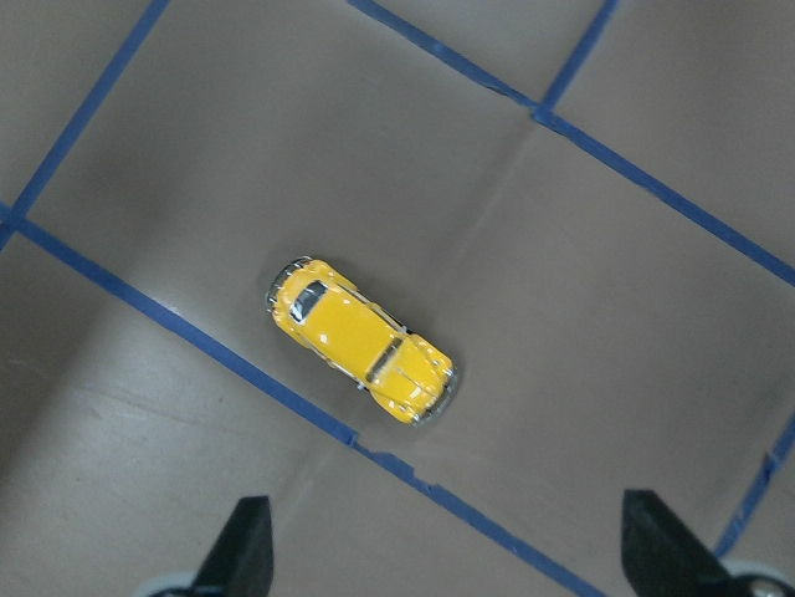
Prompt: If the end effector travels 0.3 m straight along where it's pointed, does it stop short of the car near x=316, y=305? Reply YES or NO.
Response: NO.

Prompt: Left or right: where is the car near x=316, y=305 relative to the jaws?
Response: left

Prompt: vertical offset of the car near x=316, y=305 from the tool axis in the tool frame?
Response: 0.039 m up.

